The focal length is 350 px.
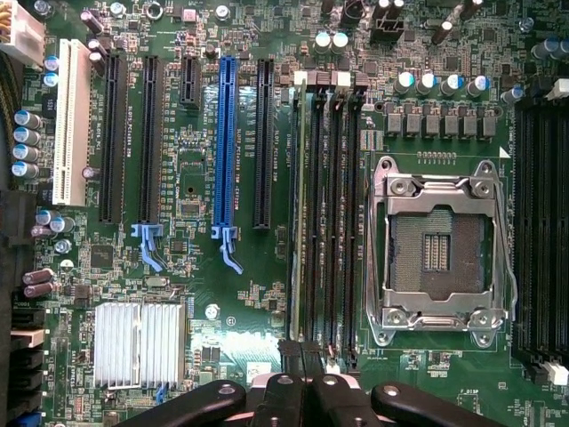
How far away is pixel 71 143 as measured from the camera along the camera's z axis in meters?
0.18

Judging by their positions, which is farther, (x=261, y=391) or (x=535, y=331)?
(x=535, y=331)

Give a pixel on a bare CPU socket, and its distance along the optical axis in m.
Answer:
[437, 253], 0.191 m

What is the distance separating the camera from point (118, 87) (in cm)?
18.8

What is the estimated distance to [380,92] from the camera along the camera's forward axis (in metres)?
0.20

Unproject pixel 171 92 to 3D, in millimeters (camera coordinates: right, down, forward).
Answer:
(-63, -69, 194)

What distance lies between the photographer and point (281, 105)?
19.4 centimetres

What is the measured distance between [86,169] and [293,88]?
116mm

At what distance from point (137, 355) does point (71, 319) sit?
1.72 inches

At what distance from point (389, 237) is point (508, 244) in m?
0.07

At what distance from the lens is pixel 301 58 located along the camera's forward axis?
195 millimetres

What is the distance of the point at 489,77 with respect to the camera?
196 millimetres

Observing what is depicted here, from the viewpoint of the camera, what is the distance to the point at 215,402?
0.09 metres

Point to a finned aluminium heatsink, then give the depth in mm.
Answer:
[139, 345], 182 mm

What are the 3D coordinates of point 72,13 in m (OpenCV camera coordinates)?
(-0.119, -0.115, 0.194)

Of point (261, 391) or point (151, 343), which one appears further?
point (151, 343)

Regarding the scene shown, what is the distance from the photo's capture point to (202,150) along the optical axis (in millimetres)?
193

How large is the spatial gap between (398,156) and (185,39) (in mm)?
136
